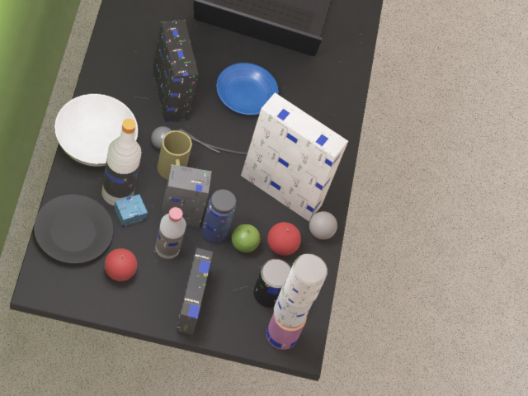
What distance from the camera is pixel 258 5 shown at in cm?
373.6

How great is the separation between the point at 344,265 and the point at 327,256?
0.913 meters

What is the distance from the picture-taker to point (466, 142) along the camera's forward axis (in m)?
4.621

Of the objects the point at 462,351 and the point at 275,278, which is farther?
the point at 462,351

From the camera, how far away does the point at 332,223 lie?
11.102 feet

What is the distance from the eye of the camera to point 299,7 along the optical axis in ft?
12.330

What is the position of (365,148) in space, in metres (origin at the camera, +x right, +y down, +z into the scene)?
(0.322, -0.159, 4.541)

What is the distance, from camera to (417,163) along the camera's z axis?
14.914ft

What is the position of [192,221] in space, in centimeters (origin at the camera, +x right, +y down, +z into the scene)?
(-16.9, 5.6, 336.6)

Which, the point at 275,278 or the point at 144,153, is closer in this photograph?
the point at 275,278

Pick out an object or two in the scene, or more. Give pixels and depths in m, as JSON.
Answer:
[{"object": "mug", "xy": [173, 152], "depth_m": 3.453}]

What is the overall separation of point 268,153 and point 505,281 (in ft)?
4.338

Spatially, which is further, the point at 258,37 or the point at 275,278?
the point at 258,37

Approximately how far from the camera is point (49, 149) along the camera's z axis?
4339 millimetres

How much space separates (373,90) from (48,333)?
1368 mm

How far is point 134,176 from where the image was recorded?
3283 mm

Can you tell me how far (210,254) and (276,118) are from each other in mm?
345

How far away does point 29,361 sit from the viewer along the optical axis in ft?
13.069
